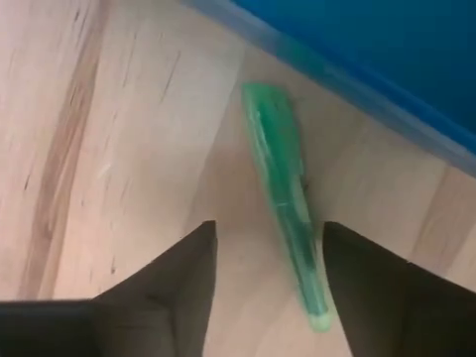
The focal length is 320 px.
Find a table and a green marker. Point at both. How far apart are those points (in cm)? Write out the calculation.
Table: at (48, 149), depth ≈ 11.6 cm
Green marker: at (287, 199), depth ≈ 10.9 cm
Gap in the image plane ≈ 8.8 cm
Depth gap = 11.6 − 10.9 = 0.7 cm
Total distance = √(gap in the image plane² + depth gap²) = √(8.8² + 0.7²) = 8.8 cm
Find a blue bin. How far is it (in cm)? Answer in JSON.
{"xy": [443, 69], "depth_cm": 10.2}
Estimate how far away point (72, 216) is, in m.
0.121
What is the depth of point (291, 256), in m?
0.116
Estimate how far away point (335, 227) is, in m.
0.100
